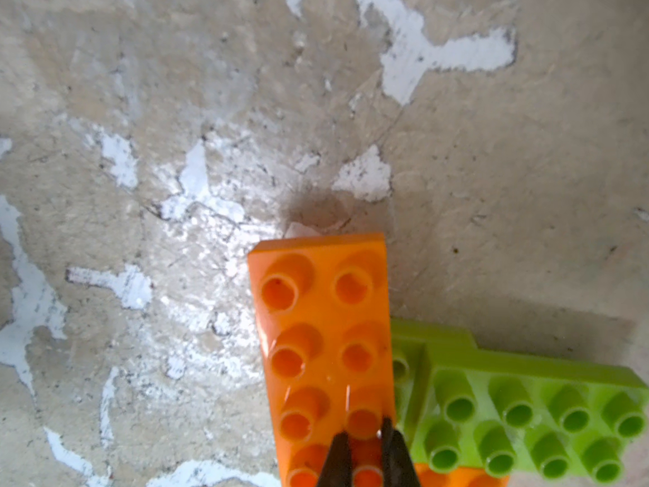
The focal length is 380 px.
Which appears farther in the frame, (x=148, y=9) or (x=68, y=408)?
(x=68, y=408)

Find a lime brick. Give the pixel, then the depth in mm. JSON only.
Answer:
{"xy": [531, 422], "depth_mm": 89}

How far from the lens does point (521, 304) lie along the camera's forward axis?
10.8 cm

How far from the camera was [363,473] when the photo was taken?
93mm

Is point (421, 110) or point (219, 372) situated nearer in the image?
point (421, 110)

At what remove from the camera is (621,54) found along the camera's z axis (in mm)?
84

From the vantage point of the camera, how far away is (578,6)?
81 millimetres

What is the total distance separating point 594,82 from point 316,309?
86 millimetres

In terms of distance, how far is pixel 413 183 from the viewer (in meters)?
0.099

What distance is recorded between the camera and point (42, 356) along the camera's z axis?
126 mm

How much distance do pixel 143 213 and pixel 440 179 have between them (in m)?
0.080

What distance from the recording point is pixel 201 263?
11.1 centimetres

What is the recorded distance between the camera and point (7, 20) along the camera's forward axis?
9.3 cm

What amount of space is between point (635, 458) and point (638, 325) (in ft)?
0.178

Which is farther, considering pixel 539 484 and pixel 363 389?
pixel 539 484

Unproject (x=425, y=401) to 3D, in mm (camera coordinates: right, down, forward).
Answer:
(26, 38, 94)

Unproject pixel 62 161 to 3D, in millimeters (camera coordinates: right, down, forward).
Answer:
(-66, -20, 104)

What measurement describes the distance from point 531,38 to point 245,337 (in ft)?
0.355
